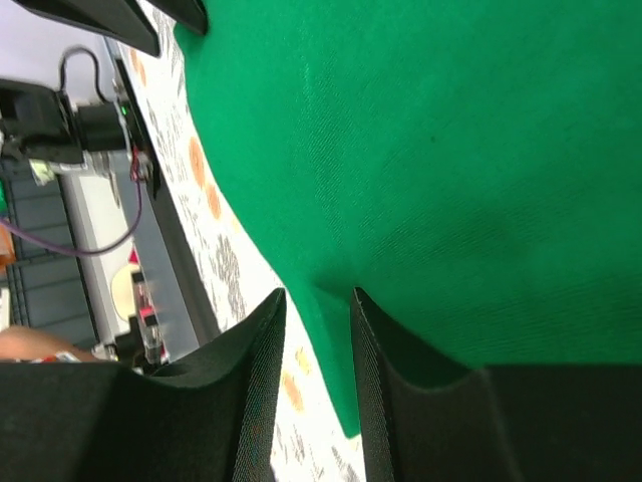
Prompt: Is pixel (x=244, y=48) more than 0.4 m from where the picture was taken? Return JSON.
Response: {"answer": false}

Prompt: Is pixel (x=522, y=446) more than 0.043 m from where the picture was taken? Return JSON.
Response: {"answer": false}

Prompt: Is pixel (x=602, y=196) more than 0.04 m from where the picture was taken? Return JSON.
Response: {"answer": true}

Prompt: Is pixel (x=324, y=388) more than 0.1 m from where the picture was taken? Return JSON.
Response: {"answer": true}

Prompt: Is pixel (x=614, y=344) more than 0.048 m from where the picture was taken? Return JSON.
Response: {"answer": true}

